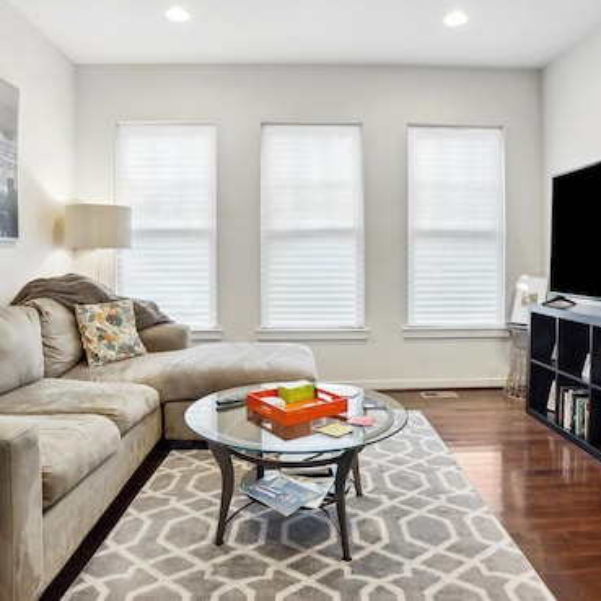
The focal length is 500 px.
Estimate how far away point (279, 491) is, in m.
2.11
